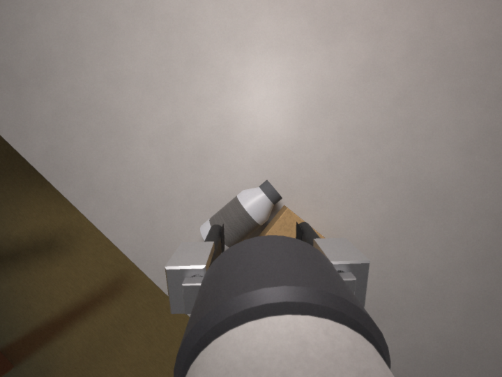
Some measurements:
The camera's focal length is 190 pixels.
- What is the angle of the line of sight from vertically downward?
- 5 degrees
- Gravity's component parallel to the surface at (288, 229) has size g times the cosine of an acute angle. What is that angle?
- 90 degrees
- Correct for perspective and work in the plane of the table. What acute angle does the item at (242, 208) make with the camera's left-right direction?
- 40 degrees
